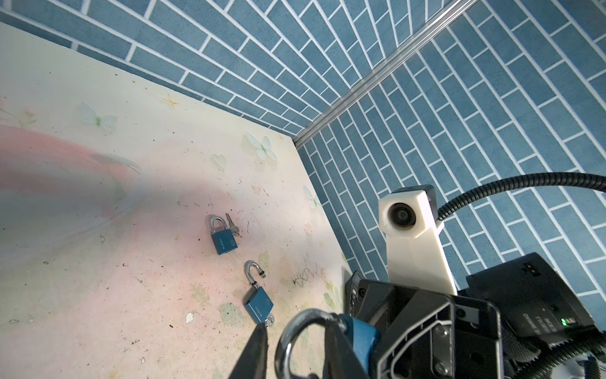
Q1. If a sensor reports each object's distance from the lens in meters, which reading would be lower, the open shackle at x=247, y=273 or the steel shackle at x=288, y=341?
A1. the steel shackle

Q2. Suppose a leash fixed at the camera lets a toy go as far as the open shackle at x=247, y=273 at most. Could the toy get to the steel shackle at x=288, y=341?
A2. yes

